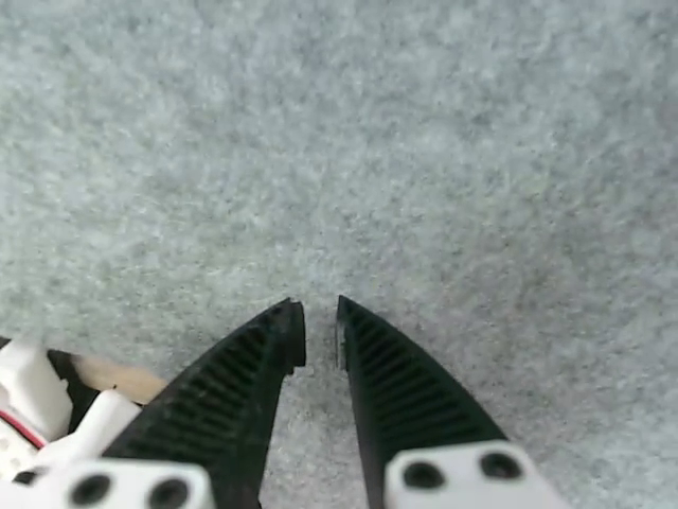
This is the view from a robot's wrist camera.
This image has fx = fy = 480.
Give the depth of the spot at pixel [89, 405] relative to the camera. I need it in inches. 6.6 inches
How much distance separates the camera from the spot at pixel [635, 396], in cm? 15.3 centimeters
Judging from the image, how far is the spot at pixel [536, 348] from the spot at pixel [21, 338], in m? 0.160 meters
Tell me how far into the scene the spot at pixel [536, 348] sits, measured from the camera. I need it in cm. 14.6 centimeters
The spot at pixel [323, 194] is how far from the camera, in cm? 12.6 centimeters
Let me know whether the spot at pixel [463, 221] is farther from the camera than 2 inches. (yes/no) yes
